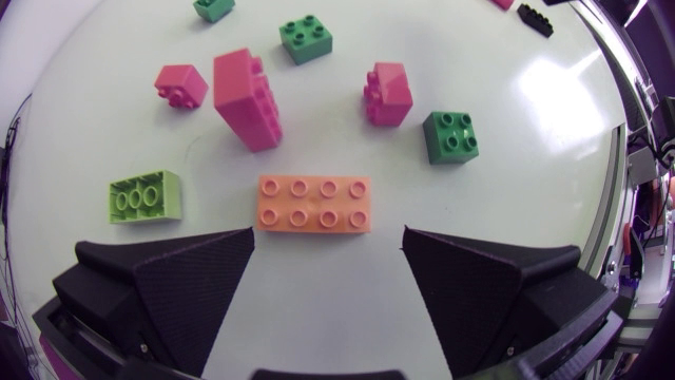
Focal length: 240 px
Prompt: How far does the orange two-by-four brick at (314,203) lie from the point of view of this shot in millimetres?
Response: 127

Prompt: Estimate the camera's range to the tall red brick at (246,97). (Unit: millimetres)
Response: 96

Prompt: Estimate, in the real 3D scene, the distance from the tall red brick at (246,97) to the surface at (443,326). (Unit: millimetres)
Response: 121

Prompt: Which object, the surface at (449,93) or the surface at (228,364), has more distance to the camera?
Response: surface at (449,93)

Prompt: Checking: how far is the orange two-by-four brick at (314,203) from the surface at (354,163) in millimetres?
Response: 43

